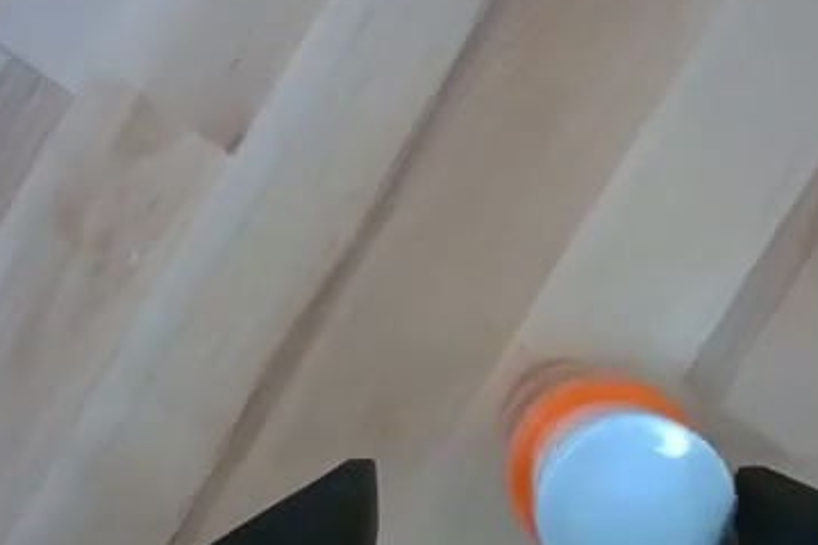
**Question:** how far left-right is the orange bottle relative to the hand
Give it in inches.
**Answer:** Right 0.3 inches

